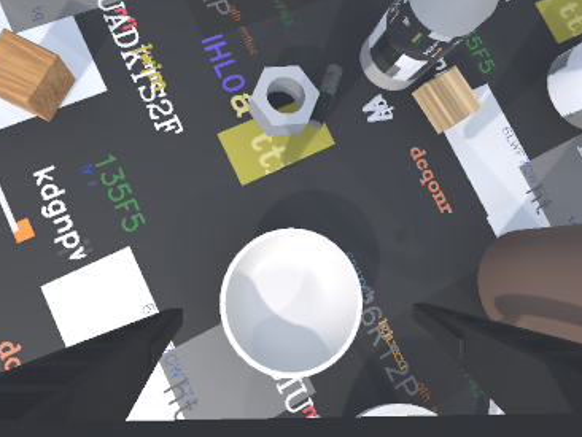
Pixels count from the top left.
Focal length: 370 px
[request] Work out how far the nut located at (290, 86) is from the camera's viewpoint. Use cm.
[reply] 24.2 centimetres.
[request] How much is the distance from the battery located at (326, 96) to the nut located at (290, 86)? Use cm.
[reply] 2.5 centimetres.
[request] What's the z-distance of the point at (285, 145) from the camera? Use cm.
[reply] 24.7 centimetres.
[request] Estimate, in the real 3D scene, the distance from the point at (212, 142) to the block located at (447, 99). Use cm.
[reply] 16.1 centimetres.
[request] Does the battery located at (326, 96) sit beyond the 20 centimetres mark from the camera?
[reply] Yes.
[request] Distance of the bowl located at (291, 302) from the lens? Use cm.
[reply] 23.3 centimetres.
